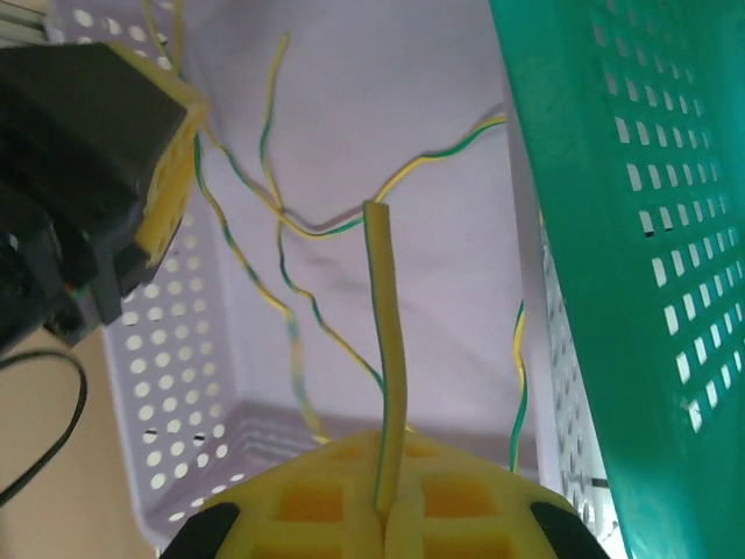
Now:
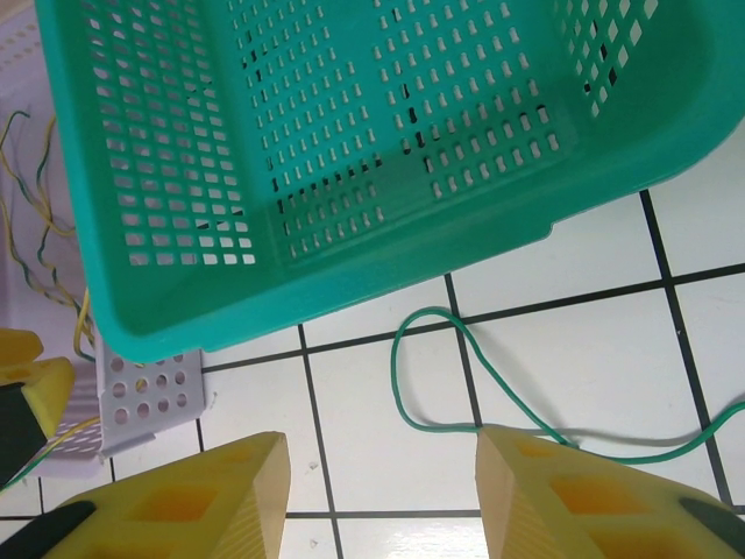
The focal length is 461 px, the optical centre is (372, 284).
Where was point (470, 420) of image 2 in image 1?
out of view
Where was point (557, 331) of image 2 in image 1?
out of view
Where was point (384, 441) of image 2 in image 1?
out of view
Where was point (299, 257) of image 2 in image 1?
out of view
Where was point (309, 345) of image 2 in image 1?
out of view
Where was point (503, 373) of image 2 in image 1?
out of view
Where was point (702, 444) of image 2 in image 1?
out of view
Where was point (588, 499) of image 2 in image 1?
on the gripper
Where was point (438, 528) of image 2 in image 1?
out of view
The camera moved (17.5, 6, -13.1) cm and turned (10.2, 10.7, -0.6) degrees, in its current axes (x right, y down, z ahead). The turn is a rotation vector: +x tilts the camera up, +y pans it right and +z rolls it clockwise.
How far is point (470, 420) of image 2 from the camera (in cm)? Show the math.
In image 1: out of view, so can't triangulate
Depth by eye ≈ 24.3 cm
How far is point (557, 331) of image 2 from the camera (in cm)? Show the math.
In image 1: out of view, so can't triangulate
Depth by eye ≈ 22.7 cm
